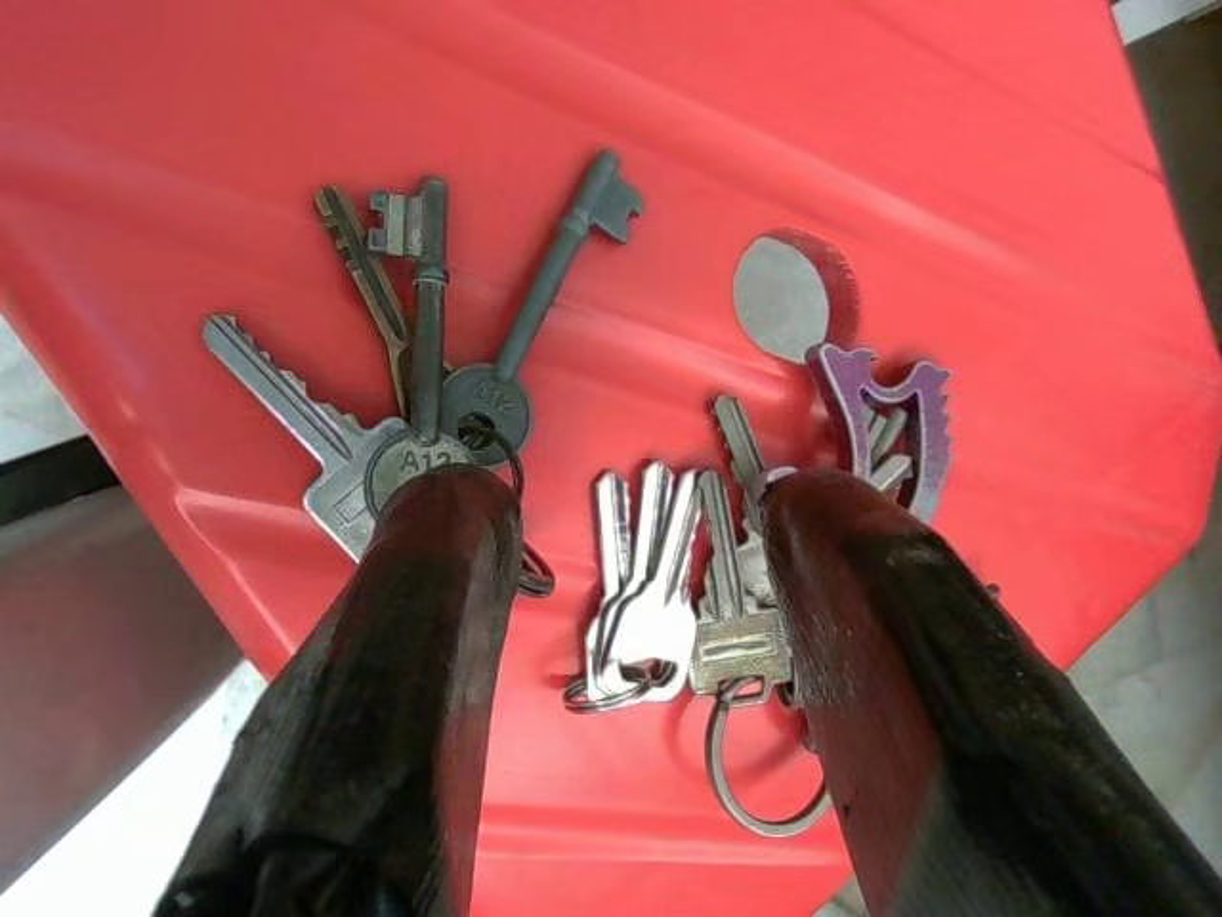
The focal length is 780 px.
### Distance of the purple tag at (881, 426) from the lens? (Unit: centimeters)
16.8 cm

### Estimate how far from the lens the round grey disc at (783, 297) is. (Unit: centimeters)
15.9 cm

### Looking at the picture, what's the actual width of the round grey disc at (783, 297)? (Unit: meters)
0.025 m

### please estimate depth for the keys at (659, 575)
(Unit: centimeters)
14.9 cm

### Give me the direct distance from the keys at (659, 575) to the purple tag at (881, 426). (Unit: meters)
0.060 m

